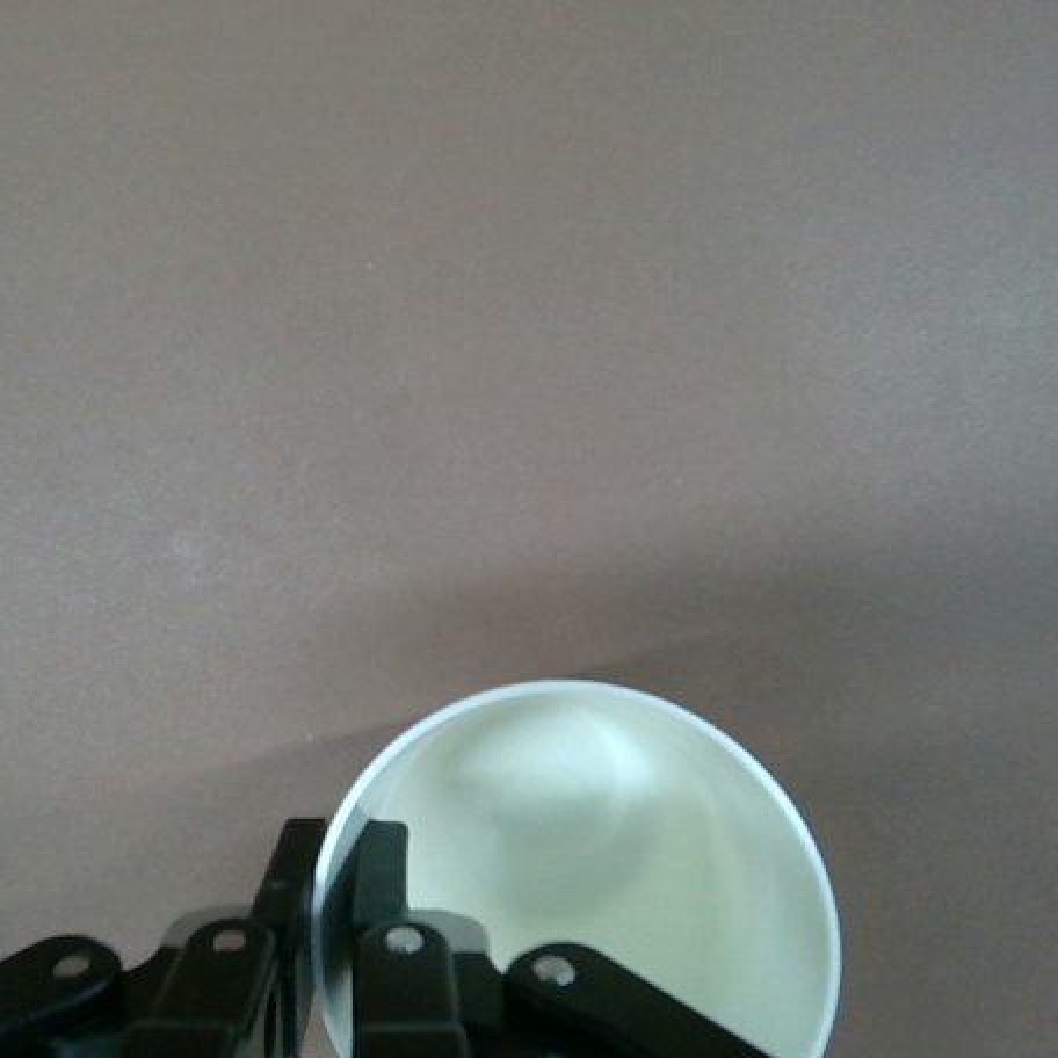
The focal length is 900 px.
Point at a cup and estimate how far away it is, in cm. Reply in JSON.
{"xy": [571, 810], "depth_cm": 20.8}
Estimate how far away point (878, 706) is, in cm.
21.1
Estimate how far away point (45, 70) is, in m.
0.23
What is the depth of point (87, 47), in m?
0.23
